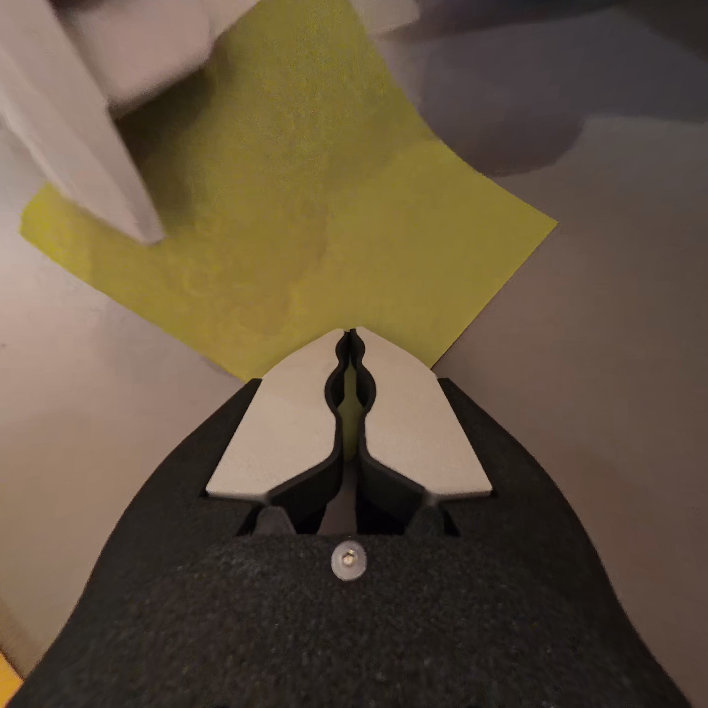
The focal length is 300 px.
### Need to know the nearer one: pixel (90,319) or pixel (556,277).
Pixel (556,277).

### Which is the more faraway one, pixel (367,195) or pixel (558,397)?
Pixel (367,195).

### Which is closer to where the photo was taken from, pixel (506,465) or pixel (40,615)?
Pixel (506,465).

